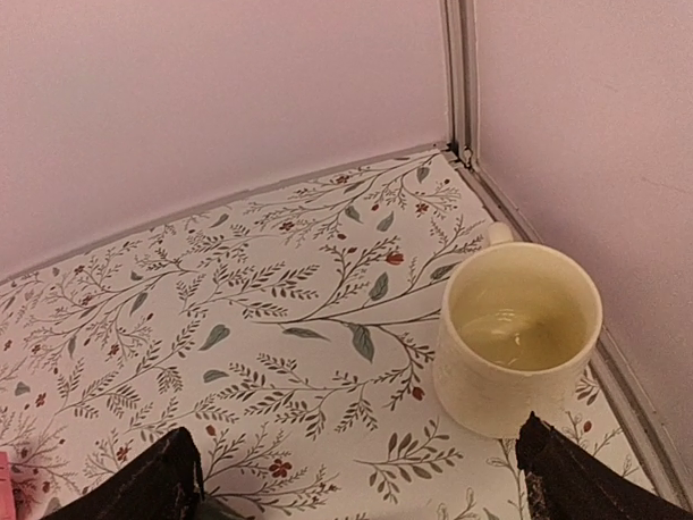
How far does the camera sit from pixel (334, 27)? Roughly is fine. 37 centimeters or so.
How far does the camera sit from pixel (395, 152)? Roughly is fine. 49 centimeters or so.
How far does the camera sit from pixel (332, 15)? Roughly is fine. 36 centimeters or so.
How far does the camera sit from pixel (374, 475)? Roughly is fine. 22 centimeters or so.
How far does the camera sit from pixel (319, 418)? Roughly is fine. 25 centimeters or so.
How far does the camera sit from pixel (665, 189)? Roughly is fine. 19 centimeters or so.
